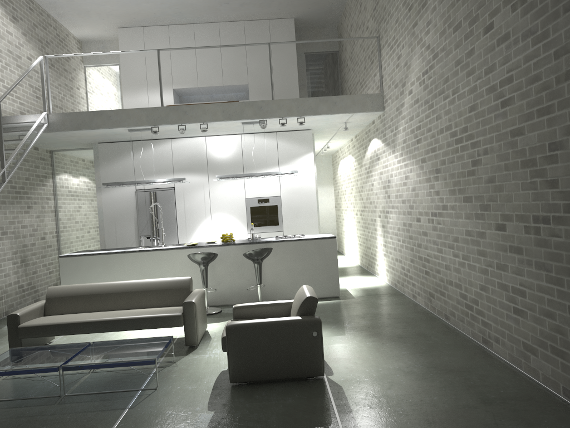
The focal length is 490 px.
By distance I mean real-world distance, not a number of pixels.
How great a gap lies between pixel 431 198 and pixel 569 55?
3.08 metres

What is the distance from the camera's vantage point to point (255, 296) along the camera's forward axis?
7.87 metres

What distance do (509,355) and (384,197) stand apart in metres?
4.59

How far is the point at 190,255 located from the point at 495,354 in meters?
4.32

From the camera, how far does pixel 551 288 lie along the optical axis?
3626mm

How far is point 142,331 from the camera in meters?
6.48

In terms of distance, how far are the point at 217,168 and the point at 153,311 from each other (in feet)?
14.9

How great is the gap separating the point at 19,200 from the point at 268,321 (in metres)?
6.60

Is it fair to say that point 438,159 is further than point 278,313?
Yes

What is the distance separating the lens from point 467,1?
4.74 m

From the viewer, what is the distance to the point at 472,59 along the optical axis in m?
4.70

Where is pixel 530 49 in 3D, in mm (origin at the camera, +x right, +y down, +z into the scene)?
(1833, -1227, 3683)

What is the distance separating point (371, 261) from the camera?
10.3 metres

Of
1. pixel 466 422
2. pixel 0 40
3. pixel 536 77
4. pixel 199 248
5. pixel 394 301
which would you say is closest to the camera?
pixel 466 422

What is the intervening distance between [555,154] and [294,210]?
6556 millimetres

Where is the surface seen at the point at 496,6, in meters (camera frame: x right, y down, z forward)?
(1.78, -1.75, 4.16)

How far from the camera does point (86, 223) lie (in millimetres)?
10302

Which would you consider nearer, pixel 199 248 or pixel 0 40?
pixel 199 248

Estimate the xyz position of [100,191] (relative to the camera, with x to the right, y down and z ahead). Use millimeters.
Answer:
(-3610, -430, 9658)

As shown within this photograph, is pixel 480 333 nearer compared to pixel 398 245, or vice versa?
pixel 480 333

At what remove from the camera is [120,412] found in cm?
387

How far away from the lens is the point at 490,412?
3.43 metres

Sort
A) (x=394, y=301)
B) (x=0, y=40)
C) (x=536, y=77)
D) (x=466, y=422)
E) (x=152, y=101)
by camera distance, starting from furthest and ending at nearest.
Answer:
(x=152, y=101)
(x=0, y=40)
(x=394, y=301)
(x=536, y=77)
(x=466, y=422)
